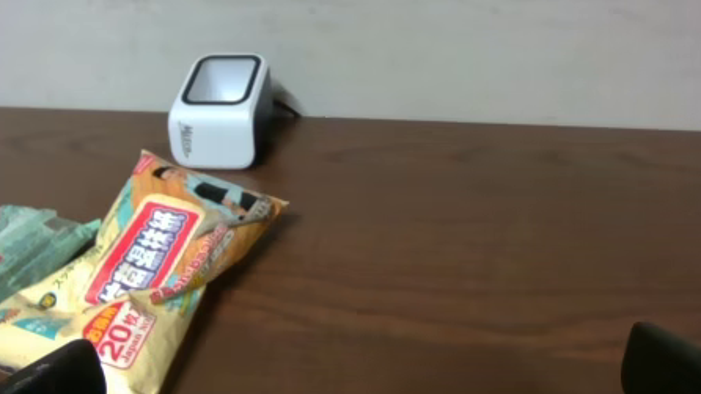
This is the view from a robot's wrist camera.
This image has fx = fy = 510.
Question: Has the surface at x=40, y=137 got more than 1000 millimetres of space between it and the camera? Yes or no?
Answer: no

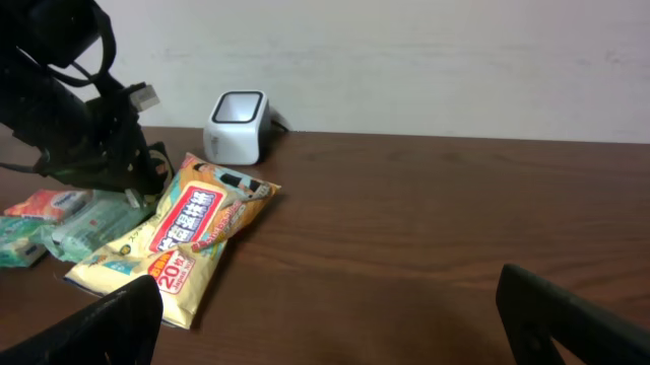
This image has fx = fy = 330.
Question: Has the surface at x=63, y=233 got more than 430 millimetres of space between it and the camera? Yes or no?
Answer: no

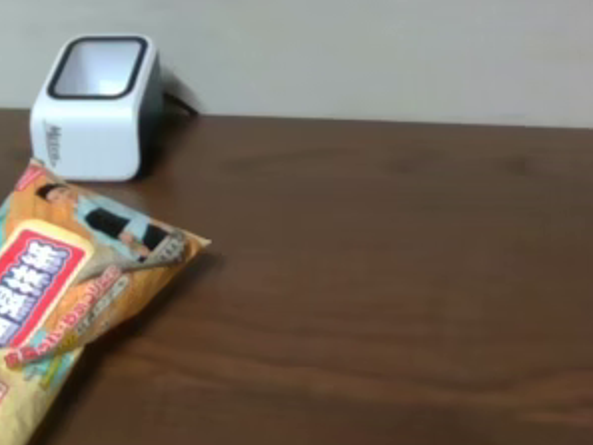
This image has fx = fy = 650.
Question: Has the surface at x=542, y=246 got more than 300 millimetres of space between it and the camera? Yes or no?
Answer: yes

